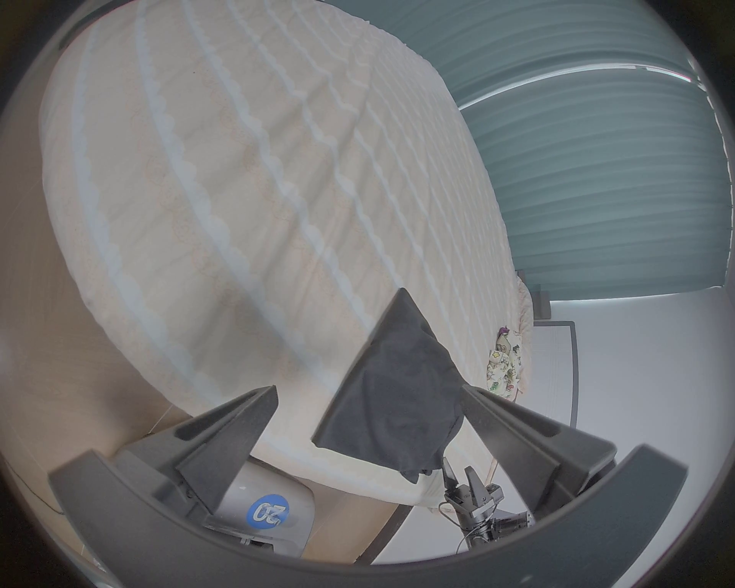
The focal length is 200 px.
| the spot at pixel 516,409 depth value | 5.6cm. |
| depth reading for the spot at pixel 318,404 | 17.0cm. |
| farther one between the spot at pixel 294,338 and the spot at pixel 508,305 | The spot at pixel 508,305. |
| the spot at pixel 360,187 camera range | 22.5cm. |
| distance between the spot at pixel 360,187 and the spot at pixel 501,134 | 152.1cm. |
| the spot at pixel 505,135 depth | 94.0cm. |
| the spot at pixel 501,134 distance from lens | 95.4cm. |
